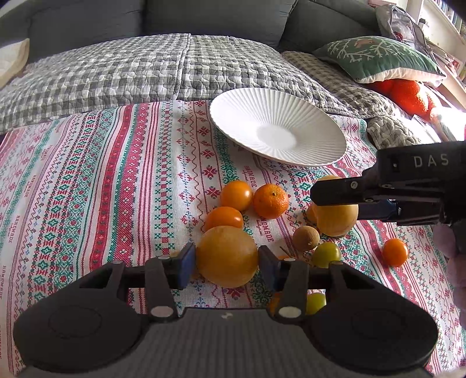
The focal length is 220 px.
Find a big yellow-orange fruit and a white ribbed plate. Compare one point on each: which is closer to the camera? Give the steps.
Big yellow-orange fruit: pixel (227, 257), depth ≈ 13.6 cm
White ribbed plate: pixel (277, 125), depth ≈ 34.1 cm
Compare the depths: 13.6 < 34.1
Answer: big yellow-orange fruit
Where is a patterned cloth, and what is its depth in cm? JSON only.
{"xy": [125, 183], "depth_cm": 22.5}
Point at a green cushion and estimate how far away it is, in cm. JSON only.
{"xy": [369, 59], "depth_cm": 39.7}
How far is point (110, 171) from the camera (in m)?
0.234
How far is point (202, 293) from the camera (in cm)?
16.9
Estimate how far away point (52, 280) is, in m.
0.146
